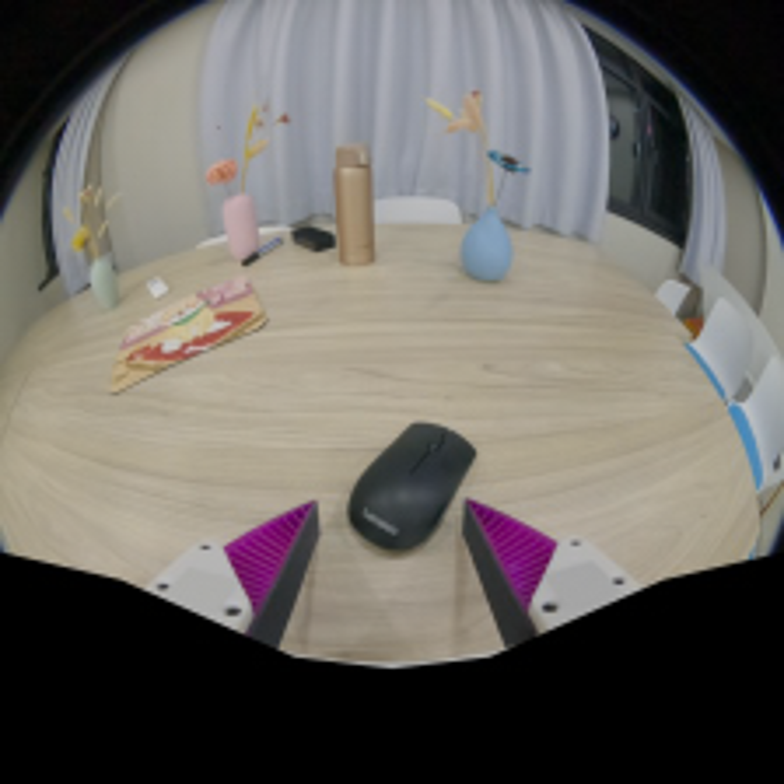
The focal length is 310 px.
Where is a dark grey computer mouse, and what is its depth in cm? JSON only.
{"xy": [407, 491], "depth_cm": 18.4}
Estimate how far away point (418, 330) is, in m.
0.359
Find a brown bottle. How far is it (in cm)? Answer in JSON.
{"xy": [351, 162], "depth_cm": 36.9}
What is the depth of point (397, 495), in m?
0.181
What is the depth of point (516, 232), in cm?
73.6
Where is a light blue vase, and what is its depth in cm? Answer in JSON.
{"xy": [484, 250], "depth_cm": 41.5}
